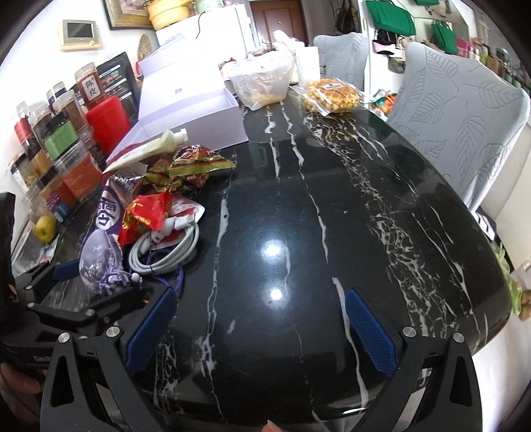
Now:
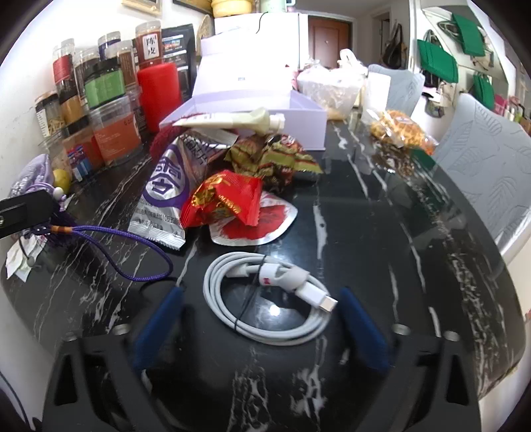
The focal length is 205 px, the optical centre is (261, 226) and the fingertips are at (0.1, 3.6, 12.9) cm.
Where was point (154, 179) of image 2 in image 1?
[99, 215]
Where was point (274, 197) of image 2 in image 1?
[189, 201]
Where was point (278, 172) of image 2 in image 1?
[186, 181]
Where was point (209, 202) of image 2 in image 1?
[132, 223]
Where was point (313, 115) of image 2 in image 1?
[227, 113]
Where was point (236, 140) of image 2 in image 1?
[147, 168]
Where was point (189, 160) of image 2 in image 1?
[121, 193]
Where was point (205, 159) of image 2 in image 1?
[130, 190]
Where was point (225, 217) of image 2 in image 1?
[147, 230]
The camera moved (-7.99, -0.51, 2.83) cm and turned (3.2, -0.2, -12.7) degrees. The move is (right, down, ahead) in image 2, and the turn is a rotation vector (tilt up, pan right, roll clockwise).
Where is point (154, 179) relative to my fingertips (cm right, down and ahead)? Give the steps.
Same point in image 1: (99, 215)
Lens distortion: too large to triangulate
Estimated depth ≈ 14.7 cm
Right of the camera ≈ -8.7 cm
Down from the camera ≈ -3.8 cm
Offset = (right, down, depth) − fingertips = (-8.7, -3.8, 14.7) − (0.1, 3.6, 12.9) = (-8.8, -7.4, 1.8) cm
Would closing now pinch that exact spot? no
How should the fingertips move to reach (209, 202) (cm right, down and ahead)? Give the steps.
Same point in image 1: (132, 223)
Lens distortion: too large to triangulate
Estimated depth ≈ 13.6 cm
Right of the camera = (x − centre x) × depth ÷ focal length = (209 − 261) × 13.6 ÷ 205 = -3.4 cm
Down from the camera = (y − centre y) × depth ÷ focal length = (202 − 226) × 13.6 ÷ 205 = -1.6 cm
Offset = (right, down, depth) − fingertips = (-3.4, -1.6, 13.6) − (0.1, 3.6, 12.9) = (-3.5, -5.2, 0.7) cm
Would closing now pinch that exact spot? no
